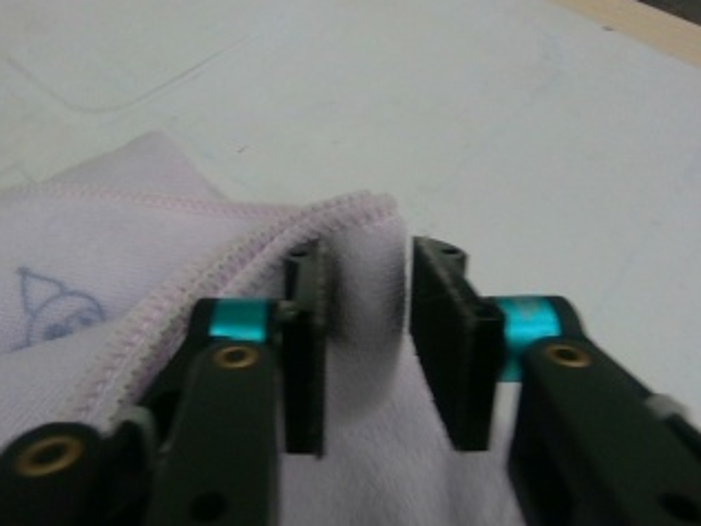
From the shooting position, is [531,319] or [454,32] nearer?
[531,319]

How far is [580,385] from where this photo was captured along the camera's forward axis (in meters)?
0.064

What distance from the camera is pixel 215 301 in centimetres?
7.9

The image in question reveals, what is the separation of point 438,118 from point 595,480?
0.627 feet

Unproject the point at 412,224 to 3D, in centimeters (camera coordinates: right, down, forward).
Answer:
(2.3, -1.5, 18.7)

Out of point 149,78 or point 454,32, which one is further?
point 454,32

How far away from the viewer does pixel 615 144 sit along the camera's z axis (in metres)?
0.214

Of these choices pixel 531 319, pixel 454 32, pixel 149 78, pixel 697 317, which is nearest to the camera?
pixel 531 319

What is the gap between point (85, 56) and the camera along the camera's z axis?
0.239 meters

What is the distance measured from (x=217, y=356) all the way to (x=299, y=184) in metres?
0.139

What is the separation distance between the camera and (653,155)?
0.211 meters

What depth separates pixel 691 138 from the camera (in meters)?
0.218

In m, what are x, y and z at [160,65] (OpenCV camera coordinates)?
(-0.096, -0.100, 0.236)

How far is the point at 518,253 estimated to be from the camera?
18.2 centimetres

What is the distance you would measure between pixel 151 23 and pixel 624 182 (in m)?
0.248

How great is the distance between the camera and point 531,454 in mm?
67

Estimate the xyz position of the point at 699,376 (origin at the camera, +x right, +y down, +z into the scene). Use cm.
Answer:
(11.1, 3.6, 15.9)

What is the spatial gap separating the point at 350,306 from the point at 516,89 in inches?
7.01

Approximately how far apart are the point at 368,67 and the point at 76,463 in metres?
0.226

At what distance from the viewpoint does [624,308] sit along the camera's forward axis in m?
0.171

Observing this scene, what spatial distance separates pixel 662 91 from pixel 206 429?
26.3cm

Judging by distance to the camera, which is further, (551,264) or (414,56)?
(414,56)

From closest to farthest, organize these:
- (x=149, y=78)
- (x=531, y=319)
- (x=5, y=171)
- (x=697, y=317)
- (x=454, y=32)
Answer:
(x=531, y=319)
(x=697, y=317)
(x=5, y=171)
(x=149, y=78)
(x=454, y=32)
